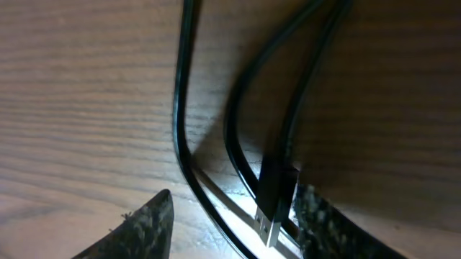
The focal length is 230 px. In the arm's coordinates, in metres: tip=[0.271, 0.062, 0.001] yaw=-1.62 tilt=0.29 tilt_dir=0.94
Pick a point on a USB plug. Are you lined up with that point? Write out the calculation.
USB plug: at (272, 205)
Going straight down, the gripper lands at: (233, 199)
Error right in the image ≈ 0.018 m
Error up in the image ≈ 0.006 m (as if seen from straight overhead; perspective puts the point's pixel below the landing spot)
Image right, in the arm's axes = (cos(yaw), sin(yaw)) = (cos(-1.62), sin(-1.62)) = (-0.049, -0.999)
Image up, in the arm's axes = (-sin(yaw), cos(yaw)) = (0.999, -0.049)
Move = error right × image right + error up × image up = 0.018 × (-0.049, -0.999) + 0.006 × (0.999, -0.049) = (0.005, -0.018) m
New position = tip + move = (0.271, 0.062) + (0.005, -0.018) = (0.276, 0.044) m
Distance to move = √(0.005² + (-0.018)²) = 0.019 m
Lined up (within 0.02 m)? 0.019 < 0.02, so yes
